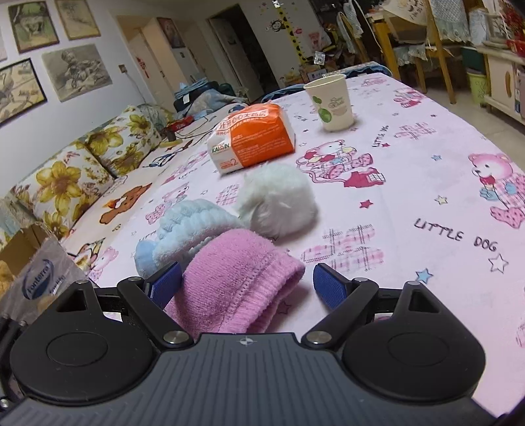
(1) The arm must reach the blue plush toy, starting from the white pom-pom; which direction across the image is that, left or right?
Solution: Left.
(2) Would a camera move just long enough to touch the paper cup be too short to touch the blue plush toy?
Solution: No.
(3) Advising a photographer using on-camera flash on two matching objects: which risks being underexposed, the white pom-pom or the orange tissue pack?
Solution: The orange tissue pack.
(4) Copying the photo's arrangement of the blue plush toy and the white pom-pom onto a shelf, which side would the white pom-pom occupy, left or right?
Solution: Right.
(5) In a depth map coloured red for near and blue for far, would the blue plush toy be redder than the paper cup?
Solution: Yes.
